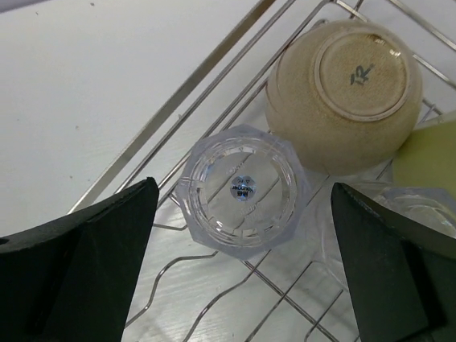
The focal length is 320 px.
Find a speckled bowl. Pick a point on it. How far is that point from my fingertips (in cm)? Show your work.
Where the fingertips would meet: at (243, 188), depth: about 14.9 cm
Speckled bowl: at (343, 88), depth: about 19.0 cm
Ahead = object depth - fingertip depth = 19.0 - 14.9 = 4.1 cm
Right of the fingertips: about 5.9 cm
Down from the fingertips: about -5.5 cm
Total distance = sqrt(ahead^2 + right^2 + down^2) = sqrt(4.1^2 + 5.9^2 + (-5.5)^2) = 9.0 cm
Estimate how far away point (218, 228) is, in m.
0.154
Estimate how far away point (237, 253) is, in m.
0.152
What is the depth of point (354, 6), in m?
0.292
